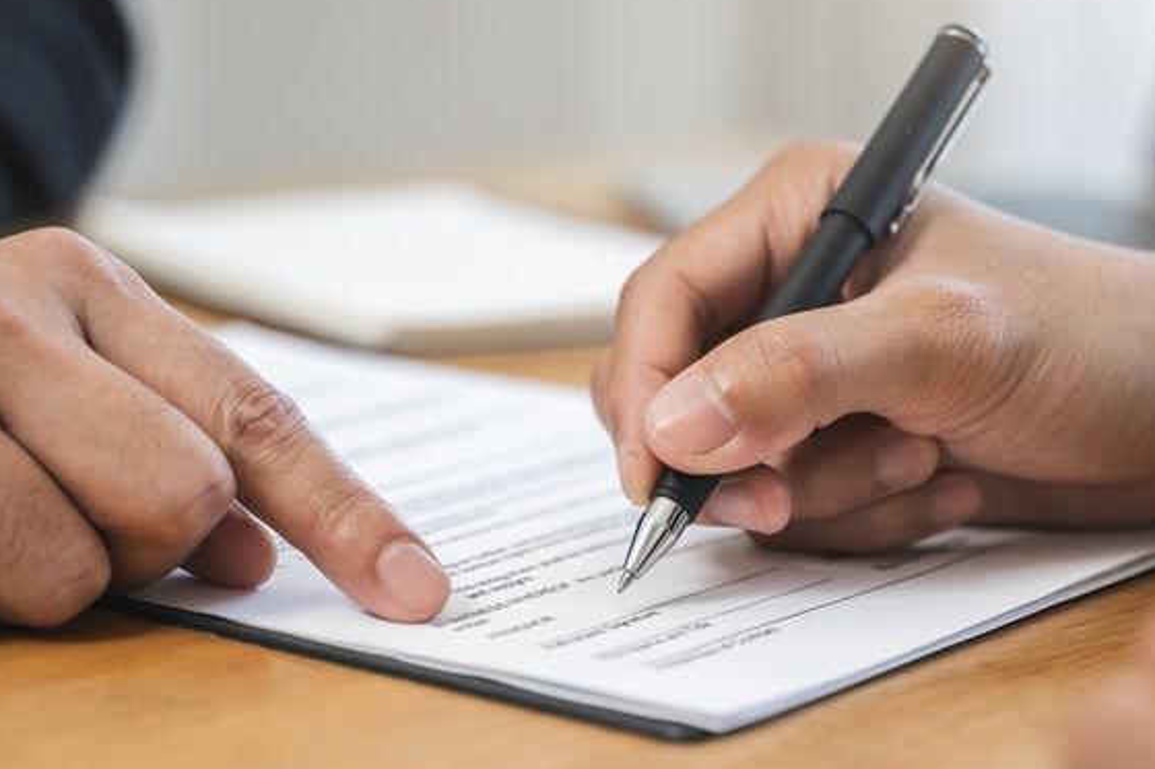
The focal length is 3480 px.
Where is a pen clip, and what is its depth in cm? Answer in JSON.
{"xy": [939, 153], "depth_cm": 73.4}
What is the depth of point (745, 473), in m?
0.692
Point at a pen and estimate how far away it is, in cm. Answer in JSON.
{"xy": [842, 240], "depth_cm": 70.9}
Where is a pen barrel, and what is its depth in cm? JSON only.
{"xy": [788, 302], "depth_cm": 70.2}
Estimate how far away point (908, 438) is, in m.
0.703
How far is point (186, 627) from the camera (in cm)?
64.4
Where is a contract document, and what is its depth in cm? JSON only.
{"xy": [568, 557], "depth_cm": 68.4}
